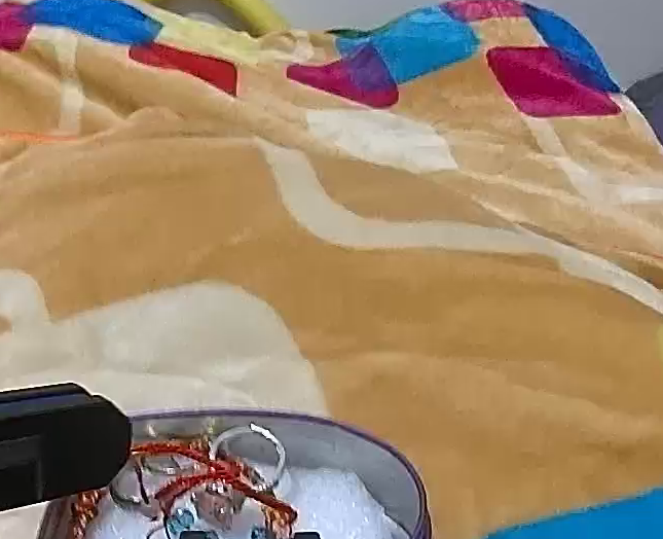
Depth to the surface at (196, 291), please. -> 25 centimeters
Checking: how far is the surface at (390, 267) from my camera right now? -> 25 centimeters
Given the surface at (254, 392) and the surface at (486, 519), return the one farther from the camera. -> the surface at (254, 392)
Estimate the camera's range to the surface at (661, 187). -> 47 centimeters
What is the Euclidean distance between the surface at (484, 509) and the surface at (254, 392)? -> 9 centimeters
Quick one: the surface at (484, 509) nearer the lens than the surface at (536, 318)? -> yes
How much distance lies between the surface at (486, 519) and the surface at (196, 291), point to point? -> 14 centimeters
